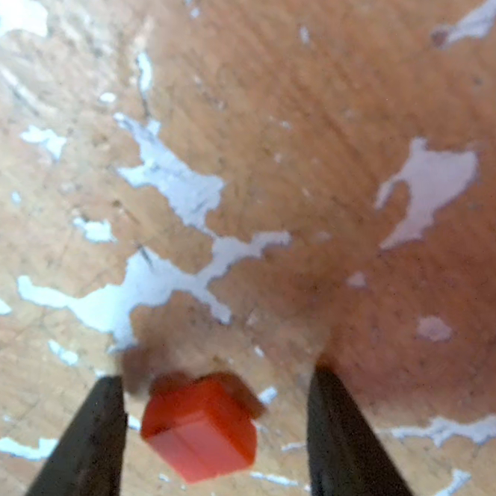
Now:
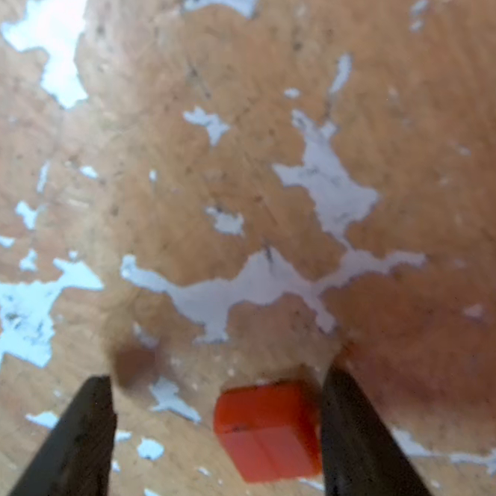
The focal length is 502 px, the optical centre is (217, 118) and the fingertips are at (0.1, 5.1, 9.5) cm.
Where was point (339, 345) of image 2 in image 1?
[242, 334]
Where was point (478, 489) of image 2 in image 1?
[432, 463]
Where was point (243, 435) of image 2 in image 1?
[166, 436]
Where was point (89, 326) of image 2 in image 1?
[11, 349]
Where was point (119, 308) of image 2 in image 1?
[31, 328]
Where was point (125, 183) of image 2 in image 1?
out of view
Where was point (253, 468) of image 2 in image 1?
[189, 468]
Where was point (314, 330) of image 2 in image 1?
[213, 323]
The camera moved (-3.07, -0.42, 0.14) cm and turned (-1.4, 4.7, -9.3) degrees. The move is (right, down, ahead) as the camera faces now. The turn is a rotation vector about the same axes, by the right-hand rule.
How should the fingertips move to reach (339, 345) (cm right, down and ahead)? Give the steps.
In image 1: (242, 334)
Lens distortion: small
Corrected for the turn = (242, 334) rotated by (1.4, -4.7, 9.3) degrees = (167, 318)
Parallax in x = 167 - 339 = -172 px
Pixels from centre = 167 - 217 = -50 px
Depth = (focal length × move right - pixels from centre × move ahead) / parallax = (502 × (-3.07) - (-50) × 0.14) / (-172) = (-1541.14 - (-7)) / (-172) = -1534.14 / (-172) = 8.9 cm
Right of the camera ≈ 2.2 cm
Down from the camera ≈ 3.8 cm
Offset = (right, down, depth) - fingertips = (2.2, 3.8, 8.9) - (0.1, 5.1, 9.5) = (2.1, -1.3, -0.6) cm
Between the fingers? maybe
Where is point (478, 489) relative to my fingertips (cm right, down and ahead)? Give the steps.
In image 1: (432, 463)
Lens distortion: small
Corrected for the turn = (432, 463) rotated by (1.4, -4.7, 9.3) degrees = (328, 462)
Parallax in x = 328 - 478 = -150 px
Pixels from centre = 328 - 217 = 111 px
Depth = (focal length × move right - pixels from centre × move ahead) / parallax = (502 × (-3.07) - 111 × 0.14) / (-150) = (-1541.14 - 15.54) / (-150) = -1556.68 / (-150) = 10.4 cm
Right of the camera ≈ 5.4 cm
Down from the camera ≈ 7.2 cm
Offset = (right, down, depth) - fingertips = (5.4, 7.2, 10.4) - (0.1, 5.1, 9.5) = (5.3, 2.1, 0.9) cm
Between the fingers? no
